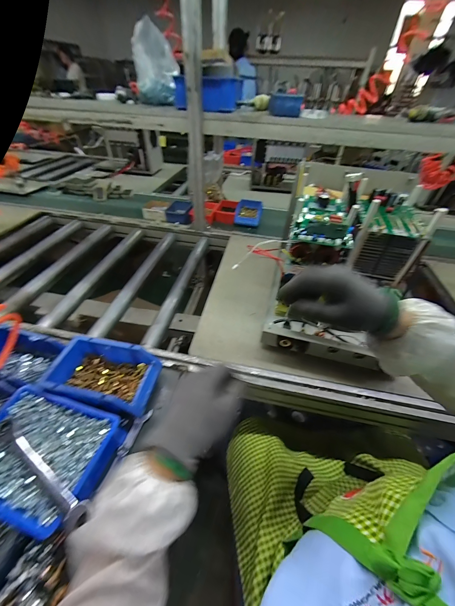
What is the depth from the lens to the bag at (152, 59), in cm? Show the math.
Edges: (146, 14), (162, 105)
True size across the line of sight ≈ 33.1 cm
Size in pixels = √((162 - 146)² + (105 - 14)²) = 92 px
Focal length ≈ 240 px
Depth = focal length × true size / size in pixels = 240 × 33.1 / 92 = 86.3 cm
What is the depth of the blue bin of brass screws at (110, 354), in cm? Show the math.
Edges: (55, 359), (153, 391)
True size across the line of sight ≈ 20.0 cm
Size in pixels = √((153 - 55)² + (391 - 359)²) = 103 px
Depth = focal length × true size / size in pixels = 240 × 20.0 / 103 = 46.6 cm
